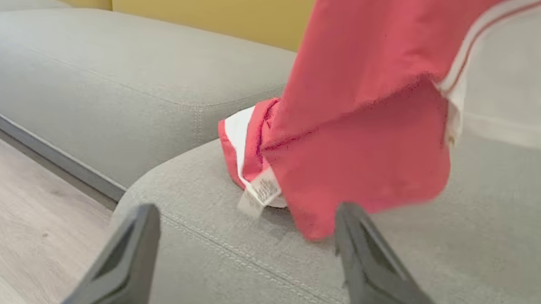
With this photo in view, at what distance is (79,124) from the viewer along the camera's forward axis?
101.7 centimetres

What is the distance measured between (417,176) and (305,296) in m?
0.143

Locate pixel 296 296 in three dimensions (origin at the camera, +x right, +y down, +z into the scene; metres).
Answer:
(0.022, 0.129, 0.393)

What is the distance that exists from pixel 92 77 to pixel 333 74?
77.9cm

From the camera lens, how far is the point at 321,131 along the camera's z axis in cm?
37.2

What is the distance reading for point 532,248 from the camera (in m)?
0.426

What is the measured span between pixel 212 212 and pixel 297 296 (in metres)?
0.135

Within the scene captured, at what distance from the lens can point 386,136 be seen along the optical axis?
1.180 feet

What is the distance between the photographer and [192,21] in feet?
5.073

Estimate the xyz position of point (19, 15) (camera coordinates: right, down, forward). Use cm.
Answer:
(-80.1, -43.5, 137.8)

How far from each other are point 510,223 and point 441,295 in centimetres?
14.4

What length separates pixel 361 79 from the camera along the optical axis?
34.3cm

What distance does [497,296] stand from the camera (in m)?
0.375

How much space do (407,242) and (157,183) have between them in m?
0.293

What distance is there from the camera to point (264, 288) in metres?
0.408

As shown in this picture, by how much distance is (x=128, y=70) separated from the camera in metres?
0.951

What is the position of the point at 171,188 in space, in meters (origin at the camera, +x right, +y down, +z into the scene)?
(-0.118, 0.043, 0.518)

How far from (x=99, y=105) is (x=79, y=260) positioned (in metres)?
0.334
